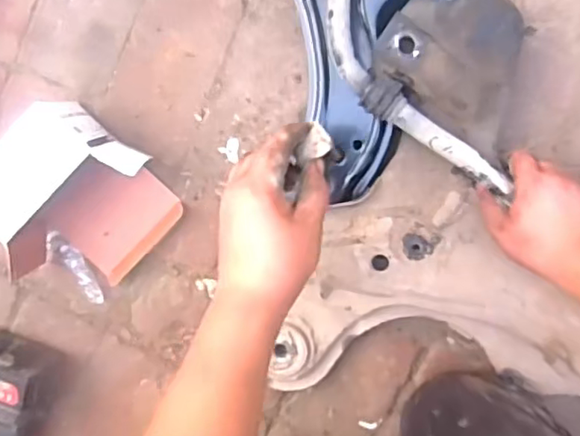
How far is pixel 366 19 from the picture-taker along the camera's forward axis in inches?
23.87

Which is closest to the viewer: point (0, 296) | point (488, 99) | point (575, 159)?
point (488, 99)

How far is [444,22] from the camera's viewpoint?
0.566 m

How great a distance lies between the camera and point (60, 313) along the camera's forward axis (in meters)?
0.782

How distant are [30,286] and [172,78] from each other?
32.7 centimetres

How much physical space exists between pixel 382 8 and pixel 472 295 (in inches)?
12.53

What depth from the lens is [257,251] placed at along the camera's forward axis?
427 mm

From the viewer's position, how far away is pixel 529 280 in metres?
0.624

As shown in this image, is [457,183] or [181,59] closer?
[457,183]

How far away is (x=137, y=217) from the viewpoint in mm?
744

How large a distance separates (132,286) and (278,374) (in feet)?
0.698

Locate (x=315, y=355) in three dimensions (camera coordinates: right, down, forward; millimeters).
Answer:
(31, 156, 706)

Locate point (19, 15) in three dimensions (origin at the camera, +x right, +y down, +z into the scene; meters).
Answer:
(-0.319, -0.242, 0.703)

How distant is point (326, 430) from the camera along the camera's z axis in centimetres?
76.0

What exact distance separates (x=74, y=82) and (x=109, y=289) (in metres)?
0.256

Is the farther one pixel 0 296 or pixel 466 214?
pixel 0 296

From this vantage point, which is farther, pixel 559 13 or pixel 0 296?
pixel 0 296

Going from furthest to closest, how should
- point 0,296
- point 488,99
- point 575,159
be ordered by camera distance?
point 0,296 > point 575,159 > point 488,99

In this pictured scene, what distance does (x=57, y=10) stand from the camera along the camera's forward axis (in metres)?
0.699

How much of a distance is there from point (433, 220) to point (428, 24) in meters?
0.203

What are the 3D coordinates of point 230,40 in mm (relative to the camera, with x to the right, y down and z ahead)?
(-69, -210, 686)

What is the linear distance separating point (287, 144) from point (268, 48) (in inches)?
10.74

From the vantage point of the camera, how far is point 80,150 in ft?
2.087
